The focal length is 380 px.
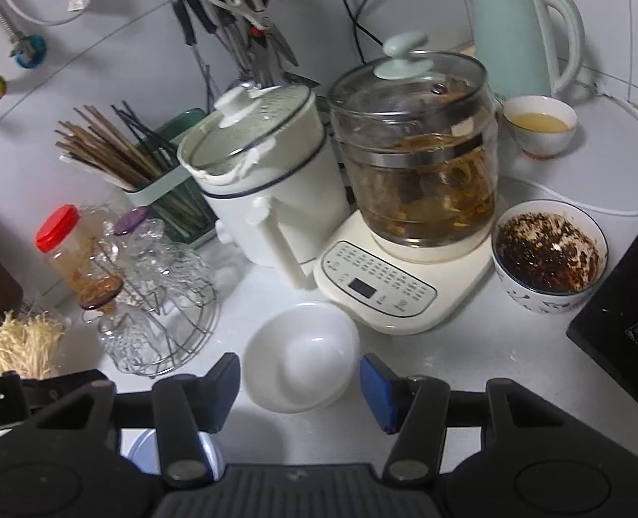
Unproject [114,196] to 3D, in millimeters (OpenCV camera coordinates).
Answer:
(-309, -97, 509)

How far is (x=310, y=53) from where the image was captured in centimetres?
61.6

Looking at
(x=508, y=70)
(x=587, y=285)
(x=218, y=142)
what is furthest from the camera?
(x=508, y=70)

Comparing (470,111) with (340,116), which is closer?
(470,111)

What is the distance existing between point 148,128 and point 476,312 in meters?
0.553

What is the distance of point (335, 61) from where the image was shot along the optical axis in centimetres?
64.5

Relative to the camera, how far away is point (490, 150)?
30.6cm

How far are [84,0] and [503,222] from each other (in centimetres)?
62.8

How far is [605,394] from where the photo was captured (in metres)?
0.256

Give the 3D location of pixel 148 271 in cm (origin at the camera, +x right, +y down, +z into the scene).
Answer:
(-20.0, 1.4, 41.1)

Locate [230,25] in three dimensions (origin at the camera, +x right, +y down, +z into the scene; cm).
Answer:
(-11.9, -32.6, 44.2)

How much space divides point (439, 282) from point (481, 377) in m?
0.103

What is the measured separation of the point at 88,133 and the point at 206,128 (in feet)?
0.582

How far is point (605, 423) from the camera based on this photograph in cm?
24.0

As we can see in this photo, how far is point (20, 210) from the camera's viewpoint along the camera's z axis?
19.44 inches

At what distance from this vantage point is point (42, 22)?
13.31 inches

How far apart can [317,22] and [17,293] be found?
0.719 metres

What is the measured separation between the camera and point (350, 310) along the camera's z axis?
0.377m

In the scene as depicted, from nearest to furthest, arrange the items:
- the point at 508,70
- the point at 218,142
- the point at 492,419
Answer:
the point at 492,419 < the point at 218,142 < the point at 508,70

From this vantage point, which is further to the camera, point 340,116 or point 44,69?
point 44,69

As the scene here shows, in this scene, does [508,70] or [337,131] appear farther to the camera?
[508,70]

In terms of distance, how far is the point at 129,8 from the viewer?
432mm

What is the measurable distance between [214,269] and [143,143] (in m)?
0.226
